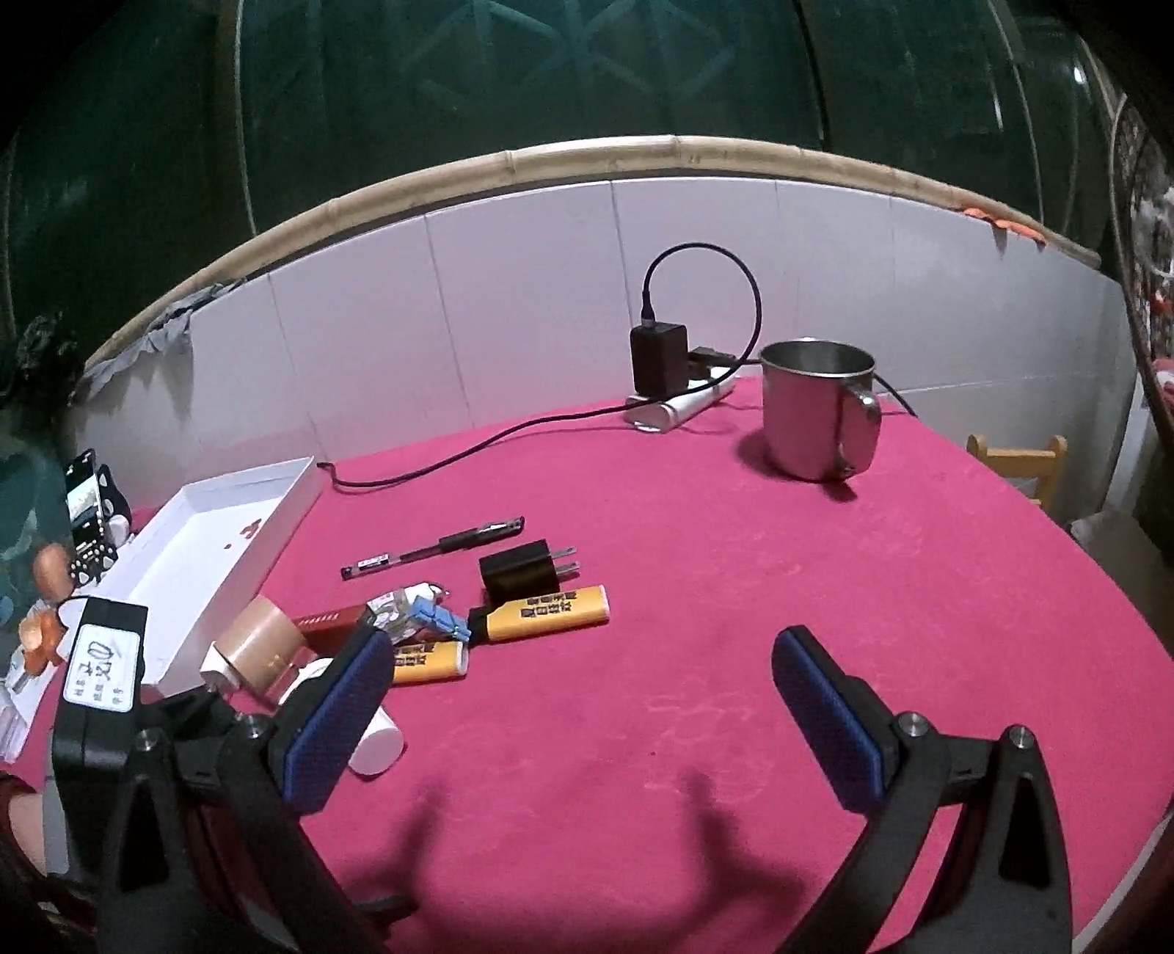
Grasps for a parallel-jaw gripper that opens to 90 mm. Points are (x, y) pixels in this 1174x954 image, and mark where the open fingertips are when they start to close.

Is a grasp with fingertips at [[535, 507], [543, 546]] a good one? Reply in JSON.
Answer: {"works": false, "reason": "misses"}

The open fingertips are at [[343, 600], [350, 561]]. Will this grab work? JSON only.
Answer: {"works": false, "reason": "off_balance"}

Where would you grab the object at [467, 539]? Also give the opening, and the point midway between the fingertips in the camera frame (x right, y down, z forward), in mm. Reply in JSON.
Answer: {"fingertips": [[445, 571], [448, 530]], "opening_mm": 50, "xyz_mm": [-99, 40, 318]}

